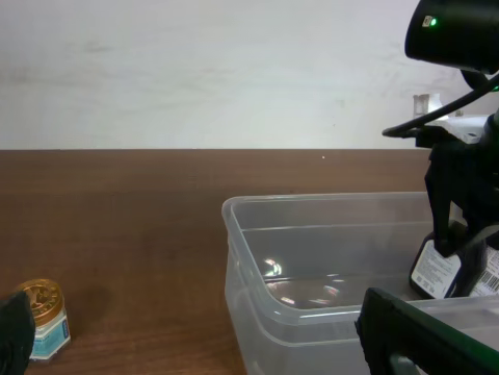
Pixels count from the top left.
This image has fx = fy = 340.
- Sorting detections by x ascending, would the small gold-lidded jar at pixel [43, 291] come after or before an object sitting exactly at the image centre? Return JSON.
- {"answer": "before"}
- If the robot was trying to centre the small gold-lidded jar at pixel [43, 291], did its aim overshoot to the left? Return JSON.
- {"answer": "no"}
